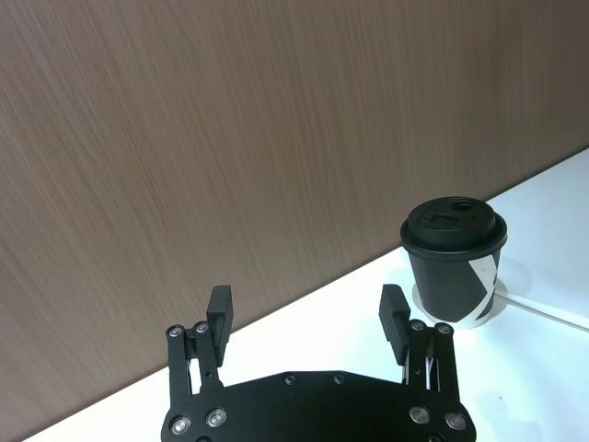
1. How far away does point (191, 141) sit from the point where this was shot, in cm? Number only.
34.5
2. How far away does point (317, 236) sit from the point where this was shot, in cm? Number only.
43.7
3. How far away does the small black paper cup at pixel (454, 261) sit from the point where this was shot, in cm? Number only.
29.4
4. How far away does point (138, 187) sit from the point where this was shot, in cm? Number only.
33.7
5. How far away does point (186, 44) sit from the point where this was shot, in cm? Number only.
31.8
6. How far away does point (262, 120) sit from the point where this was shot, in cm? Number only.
36.8
